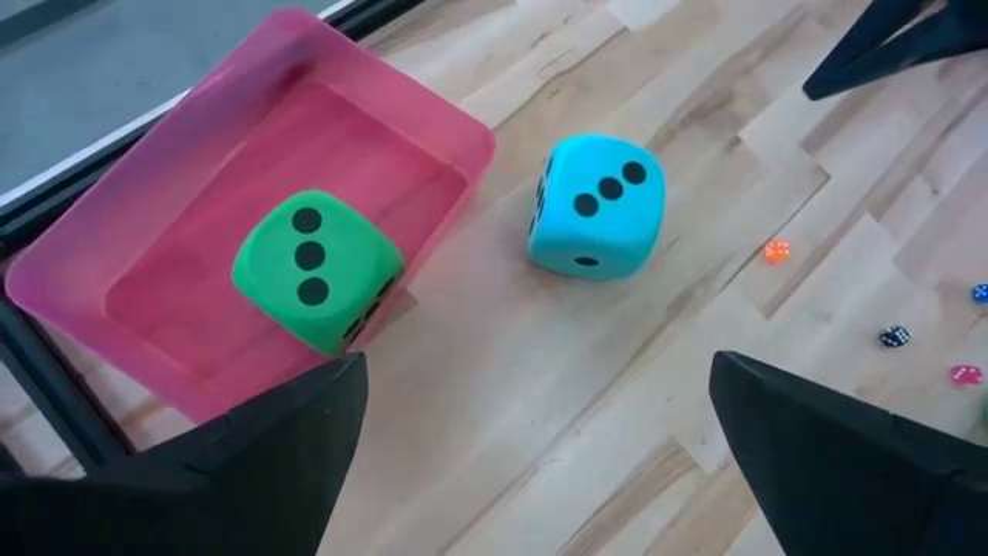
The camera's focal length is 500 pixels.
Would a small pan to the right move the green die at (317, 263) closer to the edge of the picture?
Yes.
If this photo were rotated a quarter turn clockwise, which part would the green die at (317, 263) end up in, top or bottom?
Top.
